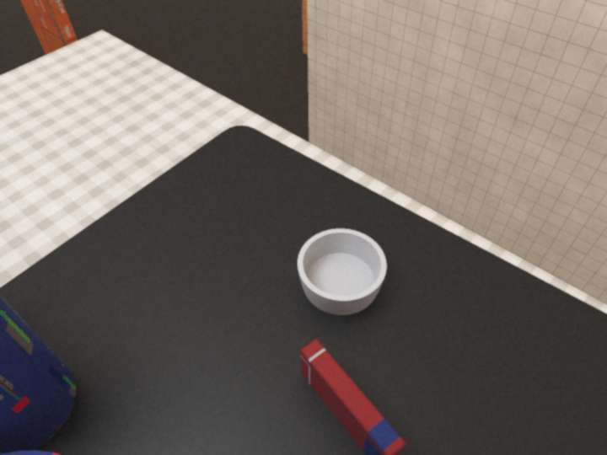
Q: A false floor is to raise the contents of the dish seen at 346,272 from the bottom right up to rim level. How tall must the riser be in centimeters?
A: Around 2 centimetres.
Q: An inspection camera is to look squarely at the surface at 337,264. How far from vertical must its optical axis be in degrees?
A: Around 0 degrees.
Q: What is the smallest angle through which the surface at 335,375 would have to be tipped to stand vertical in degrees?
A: Around 90 degrees.
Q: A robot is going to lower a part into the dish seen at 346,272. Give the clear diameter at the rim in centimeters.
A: Around 5 centimetres.
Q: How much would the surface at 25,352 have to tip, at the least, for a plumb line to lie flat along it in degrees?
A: Around 0 degrees.
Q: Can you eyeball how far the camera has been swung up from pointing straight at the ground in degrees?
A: Around 40 degrees.
